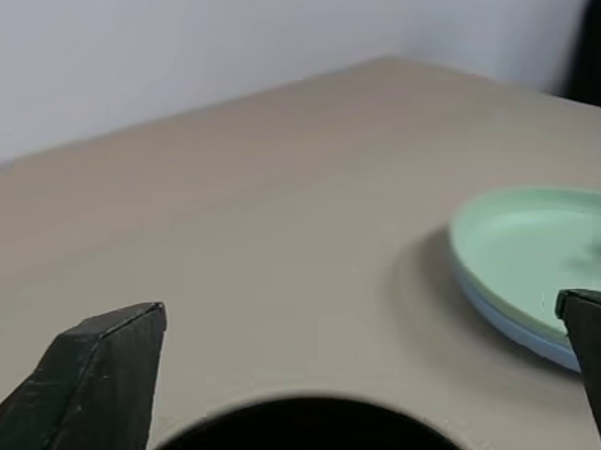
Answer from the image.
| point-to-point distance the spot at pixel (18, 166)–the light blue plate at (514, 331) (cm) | 42.8 |
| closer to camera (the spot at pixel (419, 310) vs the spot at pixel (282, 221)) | spot at pixel (419, 310) |
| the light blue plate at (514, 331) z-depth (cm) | 31.3 |
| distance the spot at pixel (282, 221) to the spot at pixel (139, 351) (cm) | 35.3 |
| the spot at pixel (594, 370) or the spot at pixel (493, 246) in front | spot at pixel (594, 370) |
